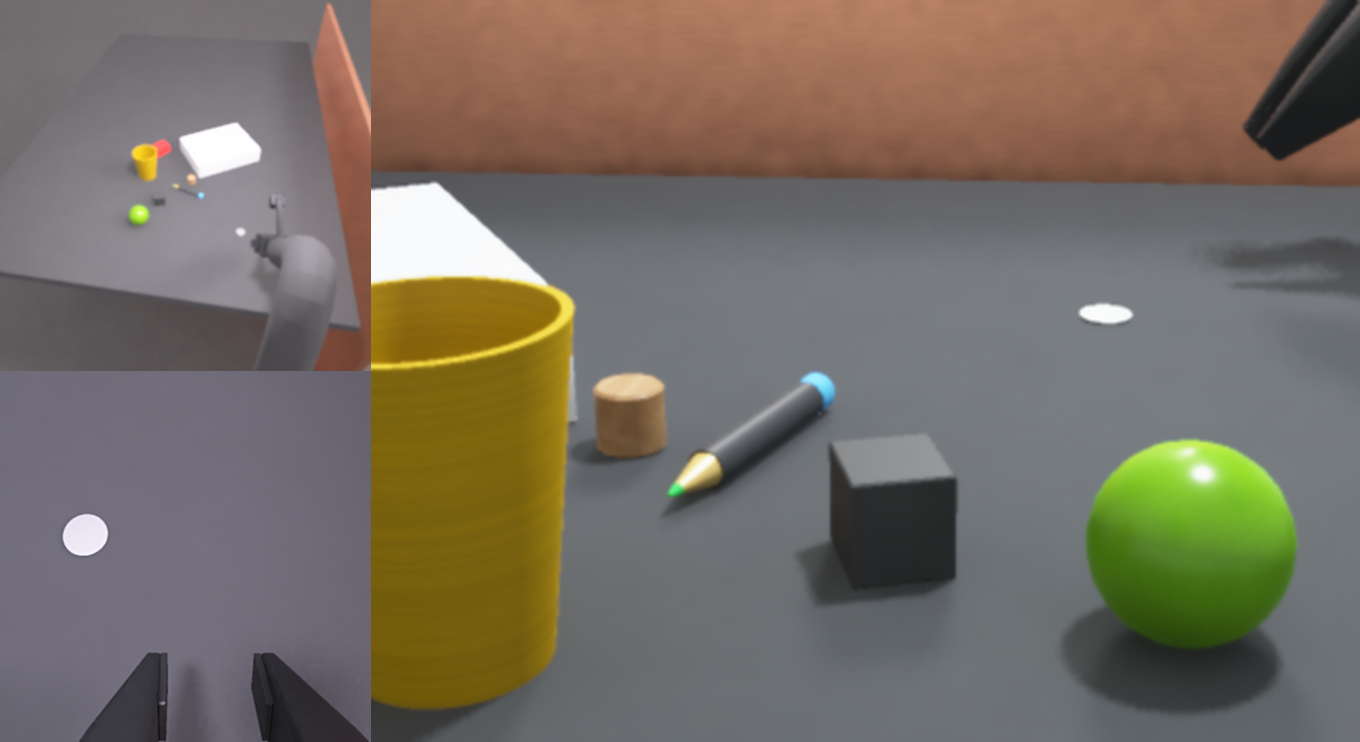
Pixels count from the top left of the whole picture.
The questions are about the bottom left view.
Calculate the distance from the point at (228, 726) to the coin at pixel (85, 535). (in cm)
Approximately 11.7 centimeters
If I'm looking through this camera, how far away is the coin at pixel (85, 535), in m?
Approximately 0.239 meters
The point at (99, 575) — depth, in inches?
Approximately 9.2 inches
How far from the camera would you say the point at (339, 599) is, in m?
Approximately 0.225 meters
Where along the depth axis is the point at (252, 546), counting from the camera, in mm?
Approximately 236 millimeters
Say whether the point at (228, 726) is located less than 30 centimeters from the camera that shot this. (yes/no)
Yes
